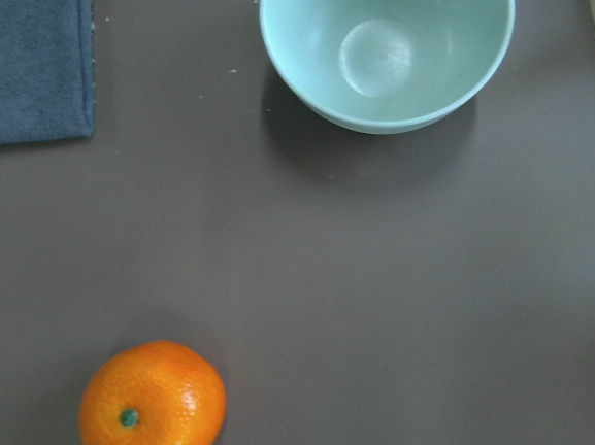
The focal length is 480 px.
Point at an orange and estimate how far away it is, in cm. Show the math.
Position in the image: (152, 407)
Edges: (79, 411), (225, 411)
Apparent size = 225 - 79 = 146 px
Physical size ≈ 7.3 cm
Depth = focal length × physical size / apparent size = 480 × 7.3 / 146 = 24.0 cm
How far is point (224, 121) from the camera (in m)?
0.31
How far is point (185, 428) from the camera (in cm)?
23.8
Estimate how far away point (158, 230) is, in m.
0.30
